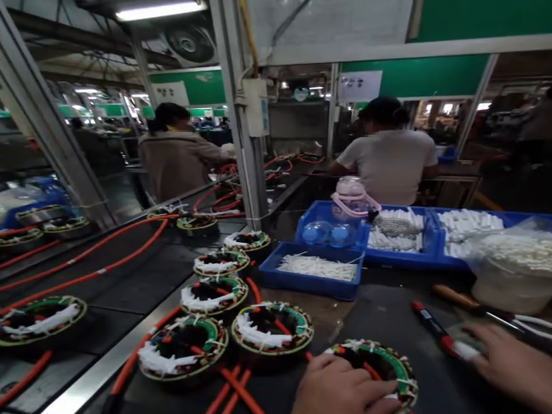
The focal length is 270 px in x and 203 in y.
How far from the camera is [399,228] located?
686 mm

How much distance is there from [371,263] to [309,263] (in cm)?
14.2

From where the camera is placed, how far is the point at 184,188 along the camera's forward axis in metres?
1.78

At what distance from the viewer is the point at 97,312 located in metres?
0.49

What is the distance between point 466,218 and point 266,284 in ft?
1.68

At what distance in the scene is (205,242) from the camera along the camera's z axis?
81.0 centimetres

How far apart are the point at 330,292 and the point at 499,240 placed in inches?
12.08

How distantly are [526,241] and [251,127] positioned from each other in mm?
578

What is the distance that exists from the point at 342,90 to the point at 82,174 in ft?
5.59

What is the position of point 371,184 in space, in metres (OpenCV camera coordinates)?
(0.485, -0.139, 1.377)

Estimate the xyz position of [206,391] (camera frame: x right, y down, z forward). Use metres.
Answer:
(-0.096, 0.329, 0.313)

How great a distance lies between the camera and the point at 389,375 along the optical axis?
0.961 ft

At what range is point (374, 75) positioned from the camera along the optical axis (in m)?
1.98

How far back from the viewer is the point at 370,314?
1.419 ft

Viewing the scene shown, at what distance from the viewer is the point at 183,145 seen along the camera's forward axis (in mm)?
1701

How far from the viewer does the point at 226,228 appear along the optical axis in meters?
0.90

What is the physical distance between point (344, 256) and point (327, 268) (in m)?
0.05

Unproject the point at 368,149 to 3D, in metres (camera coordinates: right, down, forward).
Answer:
(0.442, -0.347, 1.335)
